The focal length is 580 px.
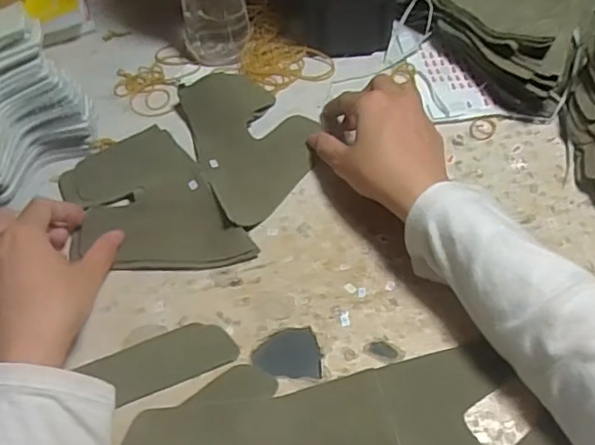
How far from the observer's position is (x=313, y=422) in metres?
0.334

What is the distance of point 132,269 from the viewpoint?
1.327 feet

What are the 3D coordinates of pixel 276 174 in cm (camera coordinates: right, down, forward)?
(-1.6, -3.7, 44.4)

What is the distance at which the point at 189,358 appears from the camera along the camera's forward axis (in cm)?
36.4

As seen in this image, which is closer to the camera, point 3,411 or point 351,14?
point 3,411

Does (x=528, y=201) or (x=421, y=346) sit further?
(x=528, y=201)

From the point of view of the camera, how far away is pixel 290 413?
1.110 feet

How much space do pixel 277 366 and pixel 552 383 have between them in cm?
15.5

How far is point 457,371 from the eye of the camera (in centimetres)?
34.7

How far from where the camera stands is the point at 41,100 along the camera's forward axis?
1.346 feet

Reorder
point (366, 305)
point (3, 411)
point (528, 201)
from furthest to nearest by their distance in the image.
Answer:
point (528, 201), point (366, 305), point (3, 411)

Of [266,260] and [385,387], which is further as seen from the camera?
[266,260]

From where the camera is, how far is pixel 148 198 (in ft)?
1.414

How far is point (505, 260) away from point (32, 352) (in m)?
0.258

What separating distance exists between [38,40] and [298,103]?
0.200 meters

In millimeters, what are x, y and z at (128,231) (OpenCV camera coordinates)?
(-121, 7, 419)

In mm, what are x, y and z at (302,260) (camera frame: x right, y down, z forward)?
(4, 26, 400)

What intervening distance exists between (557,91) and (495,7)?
0.270ft

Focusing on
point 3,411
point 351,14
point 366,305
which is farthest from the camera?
point 351,14

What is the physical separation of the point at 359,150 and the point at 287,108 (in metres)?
0.119

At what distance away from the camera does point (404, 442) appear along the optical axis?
0.315 metres

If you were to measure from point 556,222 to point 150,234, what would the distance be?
0.285 m

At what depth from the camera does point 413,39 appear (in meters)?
0.520
